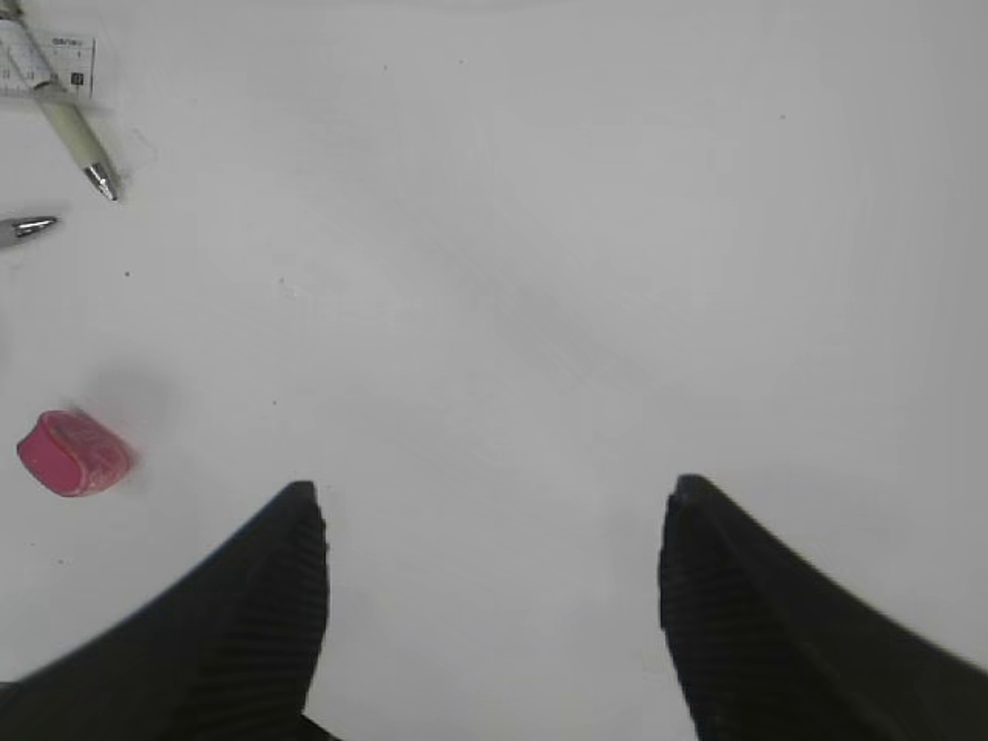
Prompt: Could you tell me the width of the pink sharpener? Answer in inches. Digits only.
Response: 1.5

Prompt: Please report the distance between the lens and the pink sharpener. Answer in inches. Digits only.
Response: 12.2

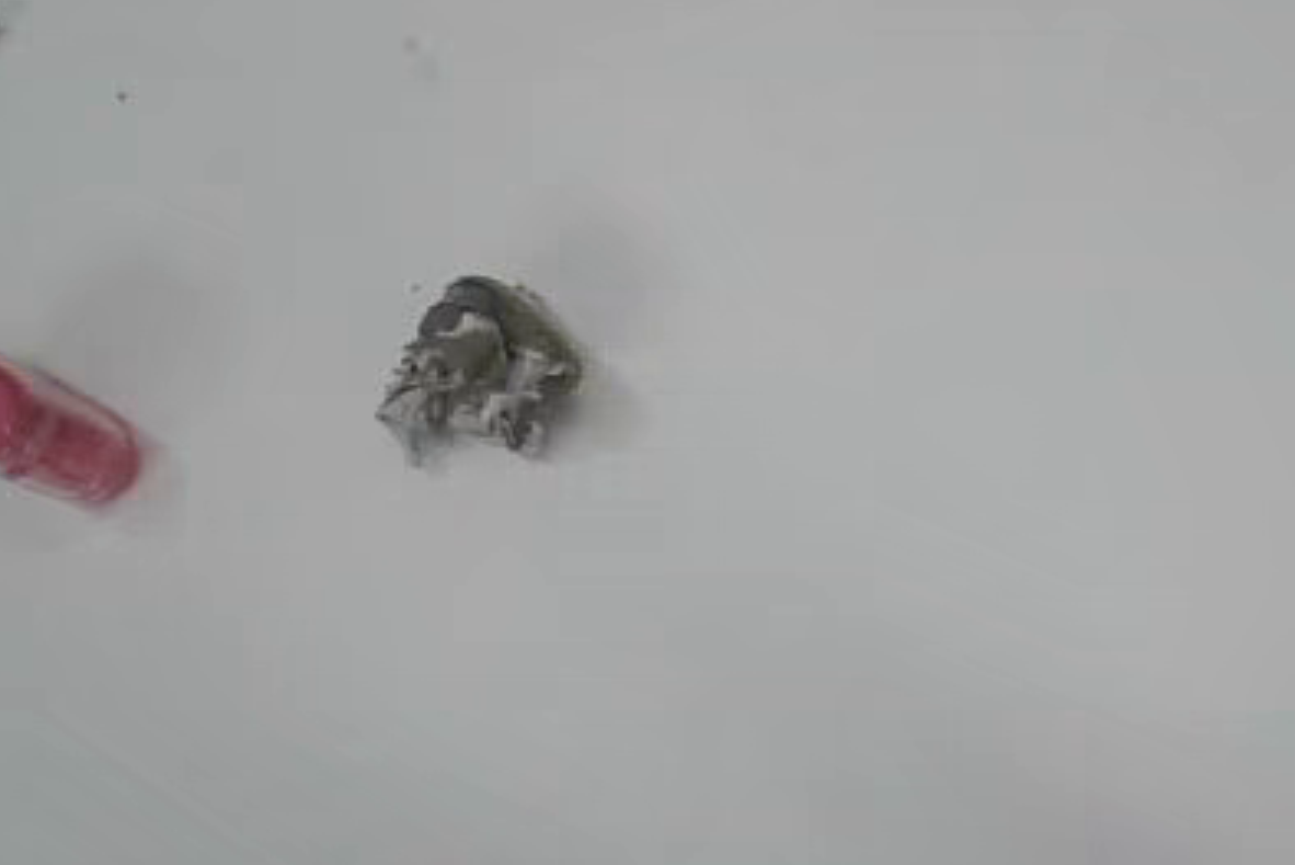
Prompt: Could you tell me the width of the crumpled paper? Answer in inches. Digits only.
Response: 1.4

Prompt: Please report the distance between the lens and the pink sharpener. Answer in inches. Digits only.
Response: 12.3

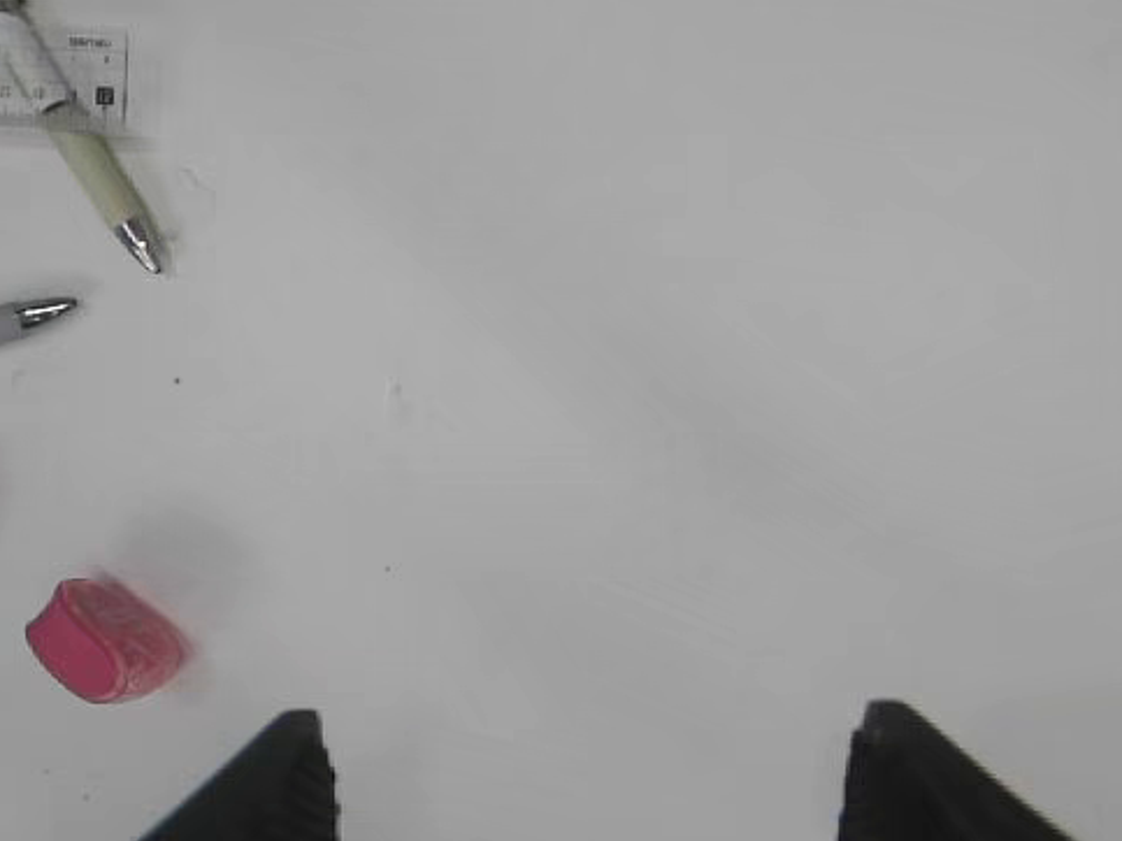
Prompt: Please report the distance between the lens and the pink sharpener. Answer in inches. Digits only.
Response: 12.7

